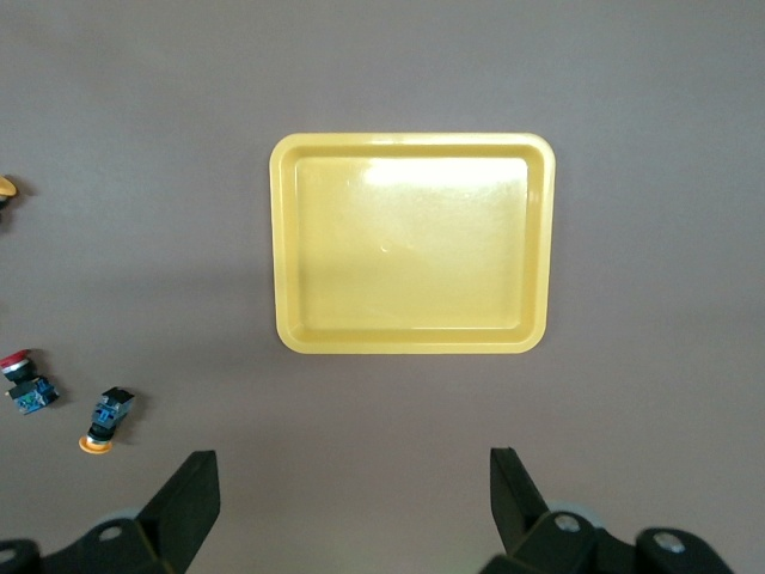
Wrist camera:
**Question:** In end-effector terms, how much left/right and up/down until the tool tip points at the yellow tray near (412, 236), in centimeters?
**Answer:** You'd go 4.9 cm right and 7.7 cm up.

**Question:** Along the approach vector, what's the offset from the TCP to the yellow tray, in centimeters?
**Answer:** About 42.5 cm along the axis.

